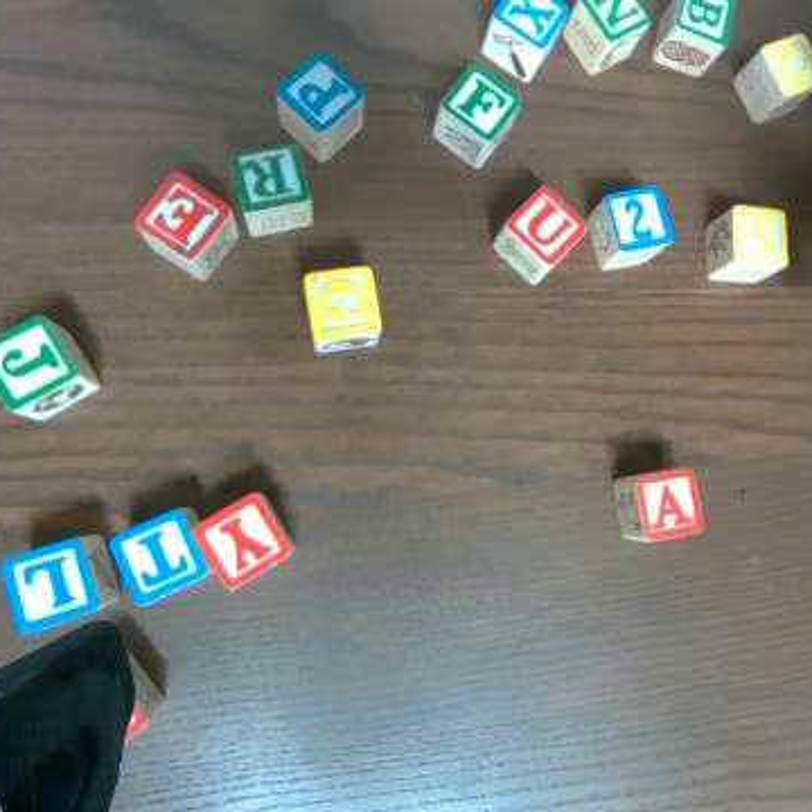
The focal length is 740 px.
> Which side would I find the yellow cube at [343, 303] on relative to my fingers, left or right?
Left.
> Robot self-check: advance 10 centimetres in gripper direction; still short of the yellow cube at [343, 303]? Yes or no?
Yes.
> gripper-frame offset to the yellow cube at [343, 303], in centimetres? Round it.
6 centimetres to the left, 3 centimetres down, 24 centimetres forward.
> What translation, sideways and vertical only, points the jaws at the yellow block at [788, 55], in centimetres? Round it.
16 centimetres to the right, 7 centimetres up.
